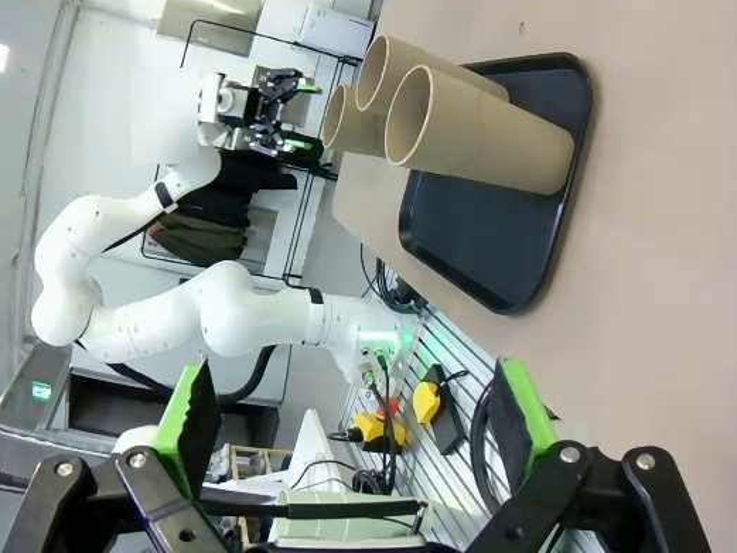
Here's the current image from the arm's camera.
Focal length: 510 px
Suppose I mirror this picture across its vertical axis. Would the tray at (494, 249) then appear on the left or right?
left
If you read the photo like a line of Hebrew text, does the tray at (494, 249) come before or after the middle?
before
